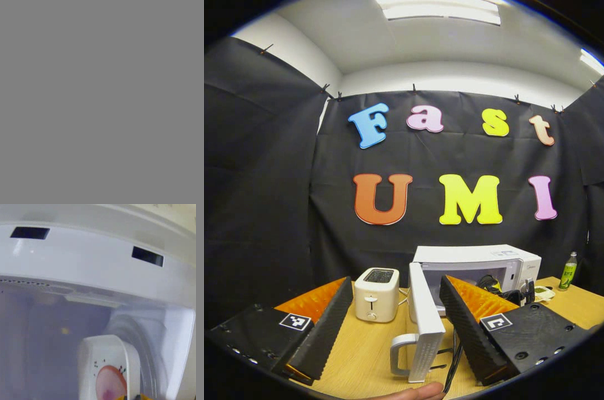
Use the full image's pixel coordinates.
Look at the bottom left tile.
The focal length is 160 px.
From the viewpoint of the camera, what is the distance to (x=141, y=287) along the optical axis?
101 millimetres

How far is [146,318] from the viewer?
0.181m

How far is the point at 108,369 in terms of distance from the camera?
7.00 inches

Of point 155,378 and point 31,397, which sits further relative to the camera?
point 31,397

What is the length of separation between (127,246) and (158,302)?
0.051 meters

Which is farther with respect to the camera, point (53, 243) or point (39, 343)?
point (39, 343)

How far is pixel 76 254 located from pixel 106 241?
22 mm

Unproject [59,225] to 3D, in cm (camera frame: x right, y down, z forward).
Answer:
(-2.6, -5.6, 8.9)

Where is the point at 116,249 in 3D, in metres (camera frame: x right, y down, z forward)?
(0.010, -0.040, 0.099)

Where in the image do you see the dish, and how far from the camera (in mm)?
(108, 375), 177 mm

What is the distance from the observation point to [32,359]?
327 mm

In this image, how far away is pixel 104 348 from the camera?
0.199 metres

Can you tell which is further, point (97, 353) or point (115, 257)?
point (97, 353)

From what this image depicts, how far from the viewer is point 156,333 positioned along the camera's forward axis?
0.509ft

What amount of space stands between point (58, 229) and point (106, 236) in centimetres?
3.2

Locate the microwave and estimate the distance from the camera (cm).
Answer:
(64, 251), 9.3 cm

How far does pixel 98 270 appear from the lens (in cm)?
9.7

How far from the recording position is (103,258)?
0.097m

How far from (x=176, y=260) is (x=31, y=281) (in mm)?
106
